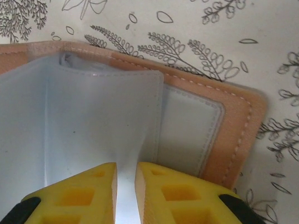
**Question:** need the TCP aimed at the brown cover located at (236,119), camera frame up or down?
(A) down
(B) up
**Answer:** (B) up

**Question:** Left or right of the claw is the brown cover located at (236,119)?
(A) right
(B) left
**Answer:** (A) right

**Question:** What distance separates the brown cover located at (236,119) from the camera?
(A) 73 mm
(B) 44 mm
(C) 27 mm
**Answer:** (A) 73 mm

